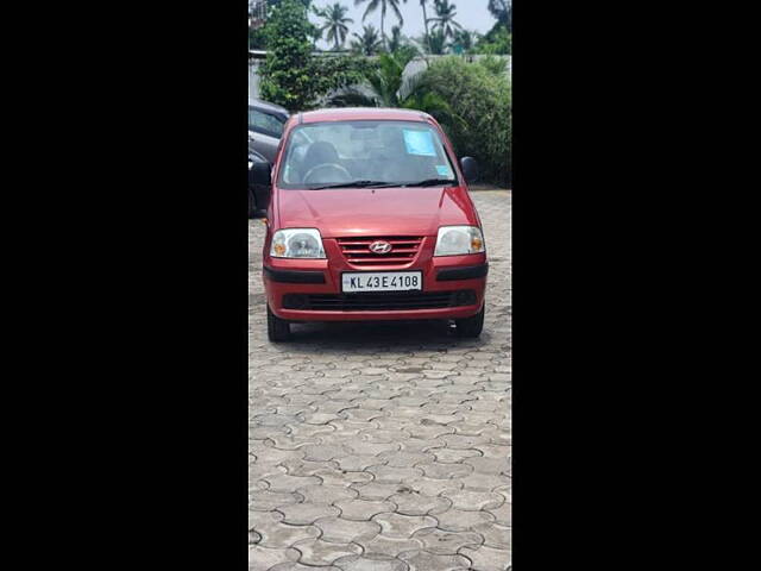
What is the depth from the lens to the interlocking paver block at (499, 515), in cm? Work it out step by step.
Edges: (483, 511), (511, 511)
Physical span across the line of sight ≈ 11.3 cm
Span in the image = 511 - 483 = 28 px
Focal length ≈ 1090 px
Depth = focal length * physical span / span in the image = 1090 * 11.3 / 28 = 439.9 cm
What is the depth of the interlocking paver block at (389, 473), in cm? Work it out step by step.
Edges: (363, 471), (421, 469)
Physical span across the line of sight ≈ 26.2 cm
Span in the image = sqrt((421 - 363)^2 + (471 - 469)^2) = 58 px
Depth = focal length * physical span / span in the image = 1090 * 26.2 / 58 = 492.4 cm
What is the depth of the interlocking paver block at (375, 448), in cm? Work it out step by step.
Edges: (344, 445), (399, 448)
Physical span across the line of sight ≈ 27.0 cm
Span in the image = sqrt((399 - 344)^2 + (448 - 445)^2) = 55 px
Depth = focal length * physical span / span in the image = 1090 * 27.0 / 55 = 535.1 cm
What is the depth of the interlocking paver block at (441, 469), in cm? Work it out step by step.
Edges: (419, 470), (472, 471)
Physical span across the line of sight ≈ 24.5 cm
Span in the image = sqrt((472 - 419)^2 + (471 - 470)^2) = 53 px
Depth = focal length * physical span / span in the image = 1090 * 24.5 / 53 = 503.9 cm
